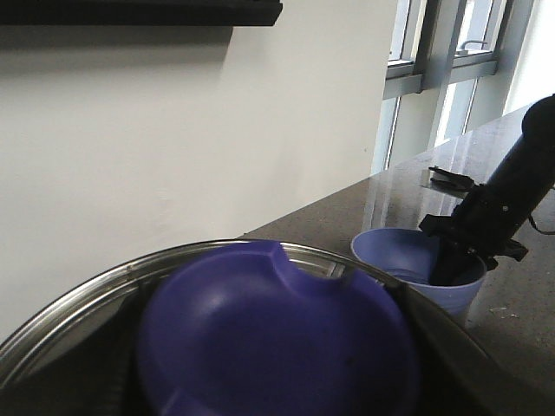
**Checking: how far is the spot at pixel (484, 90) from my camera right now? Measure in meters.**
about 2.089 m

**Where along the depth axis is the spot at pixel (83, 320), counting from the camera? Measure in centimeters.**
about 15.3 cm

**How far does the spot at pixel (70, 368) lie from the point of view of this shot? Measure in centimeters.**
about 6.8 cm

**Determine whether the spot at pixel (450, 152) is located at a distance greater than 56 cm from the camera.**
yes

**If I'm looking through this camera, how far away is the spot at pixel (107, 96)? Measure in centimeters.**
about 41.1 cm

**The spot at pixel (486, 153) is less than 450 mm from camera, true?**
no

